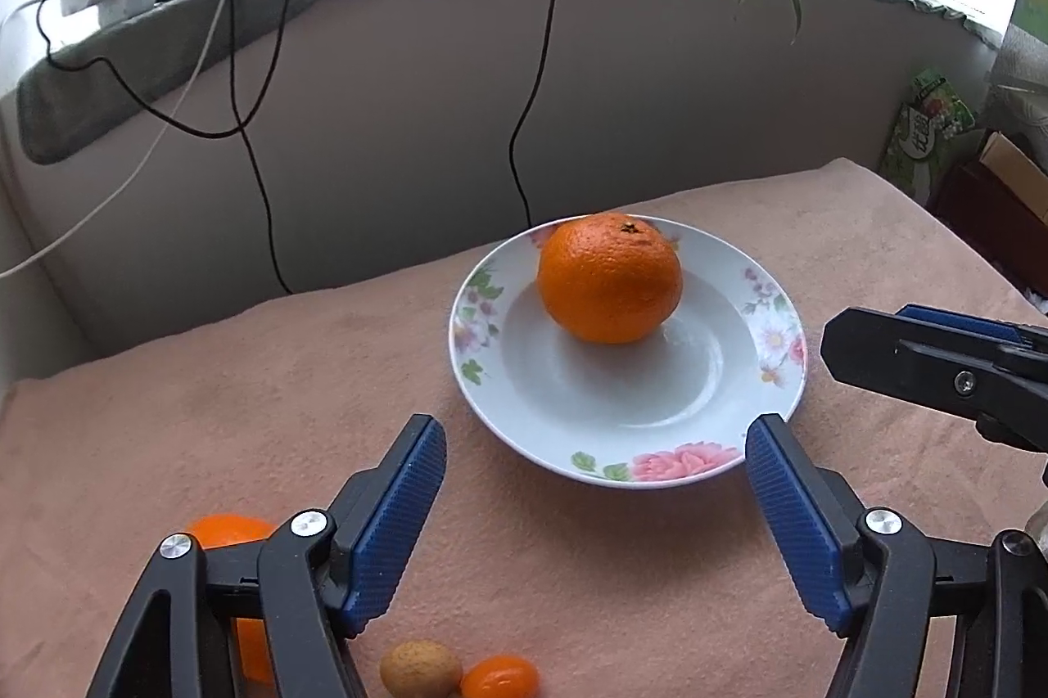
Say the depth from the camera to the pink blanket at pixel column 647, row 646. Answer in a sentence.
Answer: The estimated depth of the pink blanket from the camera is 6.3 in.
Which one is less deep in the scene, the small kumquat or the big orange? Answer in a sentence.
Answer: In the depth comparison of the small kumquat and the big orange, the closer one is the small kumquat.
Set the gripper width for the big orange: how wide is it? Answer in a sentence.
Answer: The estimated width of the big orange is 2.9 in.
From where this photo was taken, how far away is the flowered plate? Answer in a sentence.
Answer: The camera sees the flowered plate at a depth of 7.8 in.
